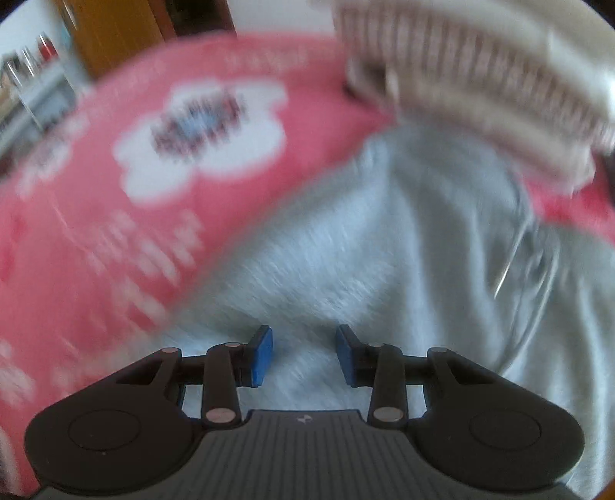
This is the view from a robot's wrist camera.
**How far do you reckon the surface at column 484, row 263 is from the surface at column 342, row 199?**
Close to 10.7cm.

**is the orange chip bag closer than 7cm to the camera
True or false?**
There isn't an orange chip bag in this view.

